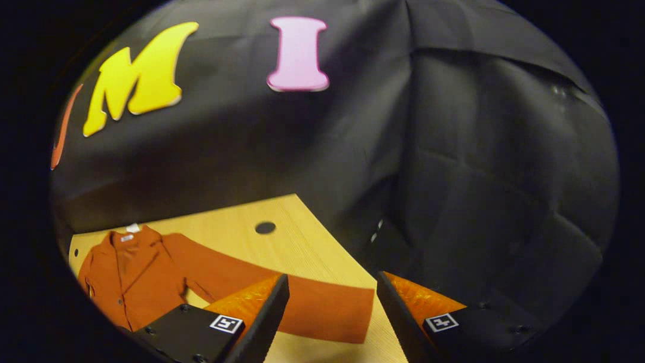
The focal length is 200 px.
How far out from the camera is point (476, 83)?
345 millimetres

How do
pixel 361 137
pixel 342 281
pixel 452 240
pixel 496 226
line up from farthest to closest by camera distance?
pixel 361 137 > pixel 452 240 > pixel 496 226 > pixel 342 281

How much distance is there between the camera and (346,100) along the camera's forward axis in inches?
21.20

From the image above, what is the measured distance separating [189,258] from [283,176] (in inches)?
14.27

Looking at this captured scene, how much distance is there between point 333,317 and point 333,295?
1.83 inches

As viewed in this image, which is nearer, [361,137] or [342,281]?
[342,281]

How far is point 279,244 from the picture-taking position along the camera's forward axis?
38.7cm

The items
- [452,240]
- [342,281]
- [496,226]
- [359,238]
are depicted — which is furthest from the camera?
[359,238]

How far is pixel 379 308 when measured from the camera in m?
0.227

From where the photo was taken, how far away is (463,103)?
39.5 centimetres

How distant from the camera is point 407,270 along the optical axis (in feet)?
1.952

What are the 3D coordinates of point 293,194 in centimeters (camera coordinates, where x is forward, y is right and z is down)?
(60.2, -9.3, 4.7)

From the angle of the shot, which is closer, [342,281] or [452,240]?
[342,281]

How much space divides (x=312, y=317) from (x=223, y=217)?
38.4 centimetres

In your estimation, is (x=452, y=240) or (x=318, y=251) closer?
(x=318, y=251)

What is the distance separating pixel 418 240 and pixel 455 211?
0.176 meters

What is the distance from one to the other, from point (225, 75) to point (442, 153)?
632 mm

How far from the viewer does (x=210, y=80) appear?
342 millimetres

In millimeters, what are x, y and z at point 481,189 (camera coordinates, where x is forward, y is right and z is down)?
(391, 430, 19)

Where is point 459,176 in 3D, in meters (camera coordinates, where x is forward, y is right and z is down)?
(0.442, 0.385, -0.022)

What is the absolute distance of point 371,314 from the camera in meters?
0.218

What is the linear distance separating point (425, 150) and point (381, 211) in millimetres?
338

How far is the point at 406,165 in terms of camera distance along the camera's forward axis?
600 mm
